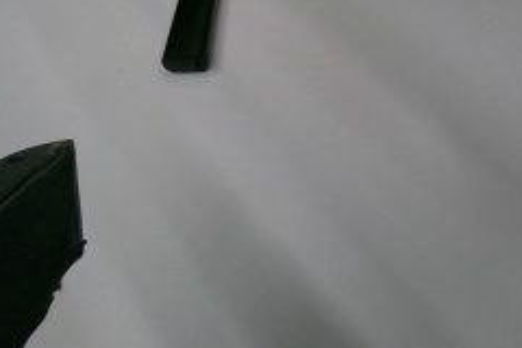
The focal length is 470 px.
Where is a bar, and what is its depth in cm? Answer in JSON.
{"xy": [192, 14], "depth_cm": 19.6}
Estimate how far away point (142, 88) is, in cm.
18.9
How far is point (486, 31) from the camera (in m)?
0.18
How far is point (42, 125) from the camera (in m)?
0.19
